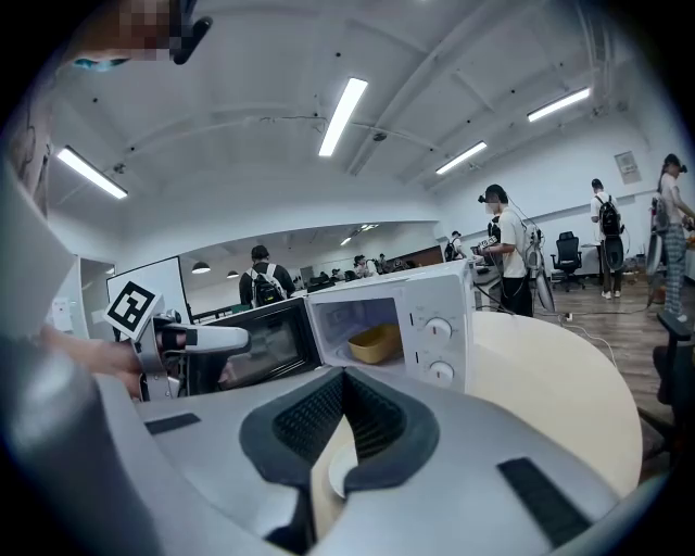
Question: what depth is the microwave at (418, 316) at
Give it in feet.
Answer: About 0.8 ft

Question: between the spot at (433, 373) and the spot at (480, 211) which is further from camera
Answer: The spot at (480, 211)

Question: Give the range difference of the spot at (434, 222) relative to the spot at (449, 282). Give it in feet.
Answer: About 13.8 ft

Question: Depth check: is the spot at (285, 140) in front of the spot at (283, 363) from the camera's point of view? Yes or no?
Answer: No

